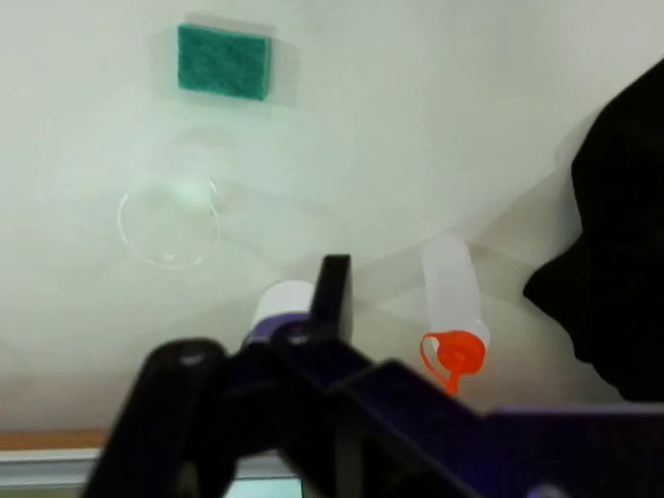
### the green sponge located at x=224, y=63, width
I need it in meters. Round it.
I'd estimate 0.06 meters.

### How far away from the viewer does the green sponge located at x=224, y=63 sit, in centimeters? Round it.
Depth: 56 centimeters.

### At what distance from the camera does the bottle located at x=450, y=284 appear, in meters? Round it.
Around 0.57 meters.

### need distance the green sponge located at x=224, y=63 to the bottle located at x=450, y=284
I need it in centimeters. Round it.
I'd say 30 centimeters.

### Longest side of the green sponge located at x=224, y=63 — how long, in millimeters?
About 88 millimeters, I think.

